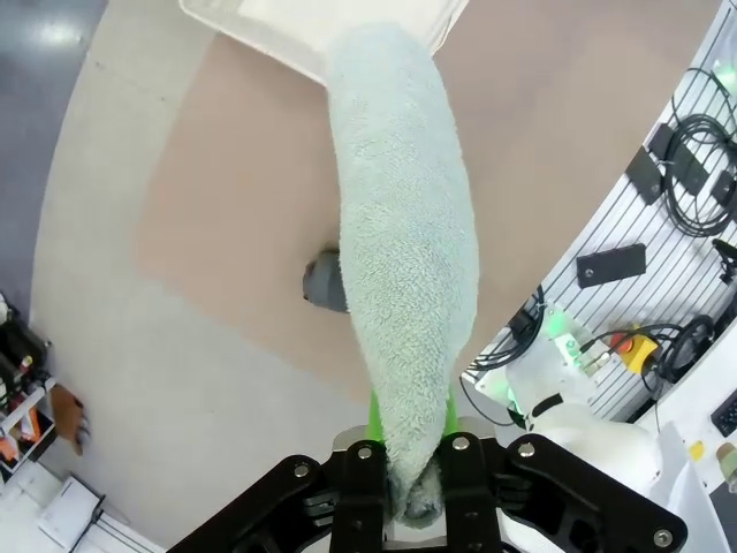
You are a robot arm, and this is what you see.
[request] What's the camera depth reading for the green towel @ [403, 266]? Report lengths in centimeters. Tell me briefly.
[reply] 13.9 centimetres, roughly.
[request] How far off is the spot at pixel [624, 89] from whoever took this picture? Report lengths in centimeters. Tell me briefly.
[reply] Somewhere near 46.5 centimetres.
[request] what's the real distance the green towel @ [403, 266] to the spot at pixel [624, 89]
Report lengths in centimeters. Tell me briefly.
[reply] Approximately 54.7 centimetres.
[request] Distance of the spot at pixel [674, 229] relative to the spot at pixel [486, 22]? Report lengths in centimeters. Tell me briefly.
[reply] The distance is about 55.0 centimetres.
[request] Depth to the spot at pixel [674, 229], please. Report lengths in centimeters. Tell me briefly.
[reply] 66.5 centimetres.
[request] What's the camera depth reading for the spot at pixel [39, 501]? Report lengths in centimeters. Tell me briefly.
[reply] Estimated at 230.6 centimetres.
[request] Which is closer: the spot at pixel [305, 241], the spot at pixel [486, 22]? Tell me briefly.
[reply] It's the spot at pixel [486, 22].
